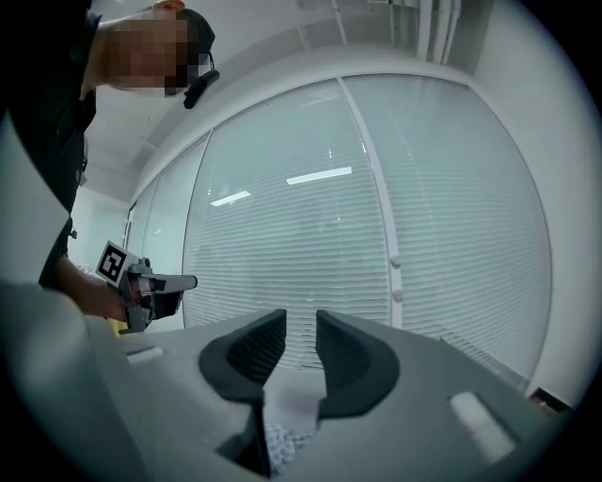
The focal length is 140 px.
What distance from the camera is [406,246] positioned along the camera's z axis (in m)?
0.421

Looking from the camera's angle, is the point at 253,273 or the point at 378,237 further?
the point at 253,273

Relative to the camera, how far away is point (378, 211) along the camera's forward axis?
0.479 m

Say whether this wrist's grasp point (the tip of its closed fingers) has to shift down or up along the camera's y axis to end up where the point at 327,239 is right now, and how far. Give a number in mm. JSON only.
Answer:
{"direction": "up", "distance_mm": 53}

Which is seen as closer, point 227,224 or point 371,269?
point 371,269

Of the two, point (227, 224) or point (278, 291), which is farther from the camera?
point (227, 224)

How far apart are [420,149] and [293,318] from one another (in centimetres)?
89.1

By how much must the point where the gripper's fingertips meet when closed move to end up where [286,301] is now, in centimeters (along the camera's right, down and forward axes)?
(-5.6, 19.0, 41.9)

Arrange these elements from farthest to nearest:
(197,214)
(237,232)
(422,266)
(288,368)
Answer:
(197,214), (237,232), (288,368), (422,266)

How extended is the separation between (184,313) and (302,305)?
769 millimetres

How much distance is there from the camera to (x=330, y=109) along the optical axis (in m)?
0.619

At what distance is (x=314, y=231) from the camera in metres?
0.541

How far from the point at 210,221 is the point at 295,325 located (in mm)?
694

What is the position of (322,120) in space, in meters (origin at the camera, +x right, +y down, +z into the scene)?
(0.104, -0.637, 0.622)

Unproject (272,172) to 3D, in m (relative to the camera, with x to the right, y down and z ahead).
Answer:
(-0.148, -0.327, 0.649)

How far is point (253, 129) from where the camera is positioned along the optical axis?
77.2cm

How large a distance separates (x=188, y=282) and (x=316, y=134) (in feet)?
2.568

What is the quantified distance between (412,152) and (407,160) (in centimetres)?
6.0

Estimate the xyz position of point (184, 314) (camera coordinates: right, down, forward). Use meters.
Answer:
(-0.724, 0.464, 0.663)

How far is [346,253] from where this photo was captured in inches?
19.39

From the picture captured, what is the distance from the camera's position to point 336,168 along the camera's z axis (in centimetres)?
55.5

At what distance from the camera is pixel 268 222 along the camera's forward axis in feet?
1.988

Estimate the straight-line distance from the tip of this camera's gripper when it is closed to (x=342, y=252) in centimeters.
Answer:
41.9

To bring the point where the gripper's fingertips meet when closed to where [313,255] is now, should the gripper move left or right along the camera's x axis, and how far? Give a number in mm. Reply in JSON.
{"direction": "right", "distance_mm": 48}

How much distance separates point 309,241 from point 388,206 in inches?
12.44

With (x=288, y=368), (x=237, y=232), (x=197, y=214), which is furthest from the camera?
(x=197, y=214)

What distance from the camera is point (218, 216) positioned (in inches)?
27.77
